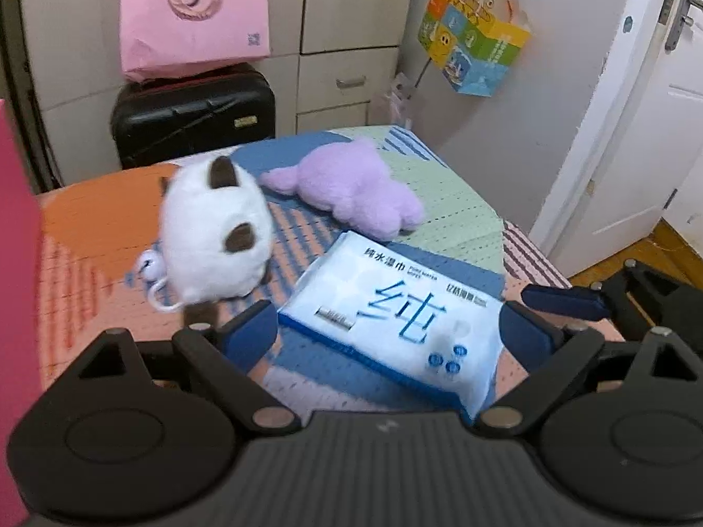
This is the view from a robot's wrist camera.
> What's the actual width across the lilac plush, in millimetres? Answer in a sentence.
Width-wise, the lilac plush comes in at 100 mm.
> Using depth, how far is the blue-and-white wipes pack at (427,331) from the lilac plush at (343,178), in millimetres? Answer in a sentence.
In the real scene, the blue-and-white wipes pack at (427,331) and the lilac plush at (343,178) are separated by 126 mm, point to point.
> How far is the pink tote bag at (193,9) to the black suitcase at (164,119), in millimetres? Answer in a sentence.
The estimated distance from the black suitcase at (164,119) to the pink tote bag at (193,9) is 232 mm.
